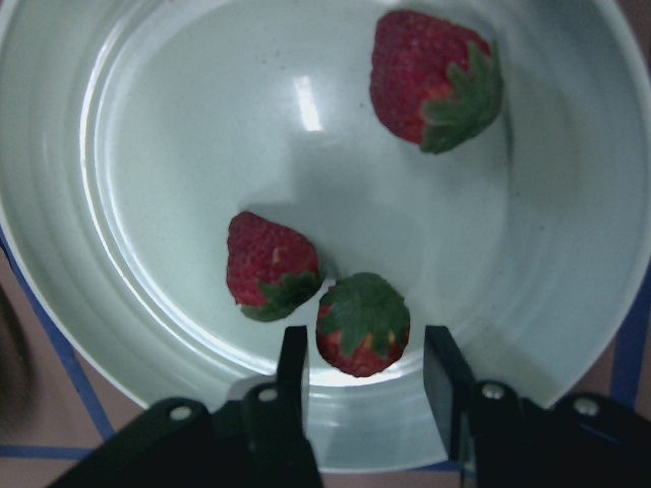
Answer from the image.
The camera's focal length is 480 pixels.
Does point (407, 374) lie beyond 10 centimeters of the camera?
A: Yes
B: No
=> A
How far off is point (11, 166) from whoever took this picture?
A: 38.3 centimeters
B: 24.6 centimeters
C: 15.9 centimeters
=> C
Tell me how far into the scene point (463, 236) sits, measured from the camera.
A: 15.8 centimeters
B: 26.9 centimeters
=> A
